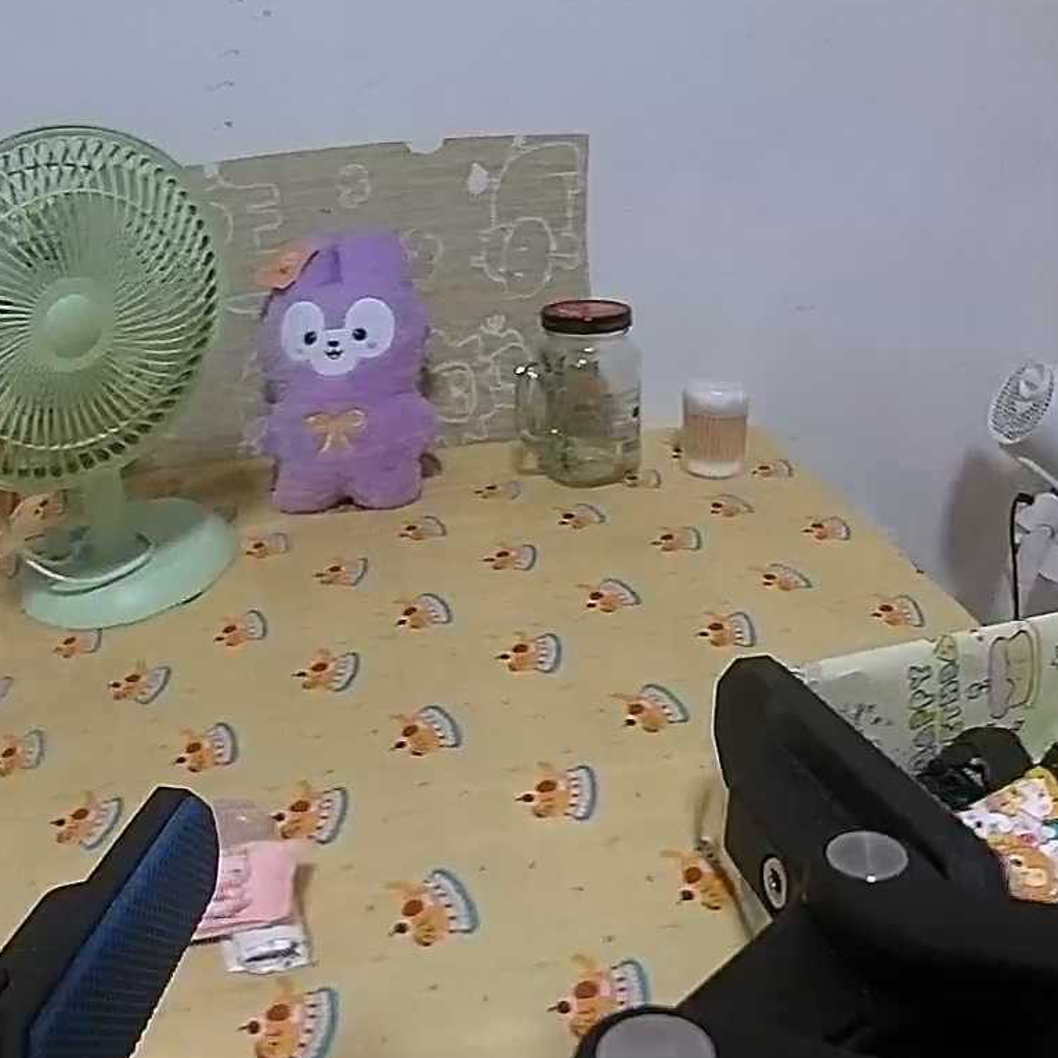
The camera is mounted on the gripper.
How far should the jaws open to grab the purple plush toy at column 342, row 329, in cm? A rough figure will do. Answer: 12 centimetres
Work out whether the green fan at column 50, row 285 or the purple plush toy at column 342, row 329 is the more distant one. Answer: the purple plush toy
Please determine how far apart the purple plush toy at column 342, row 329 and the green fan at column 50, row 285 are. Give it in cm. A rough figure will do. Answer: 27 centimetres
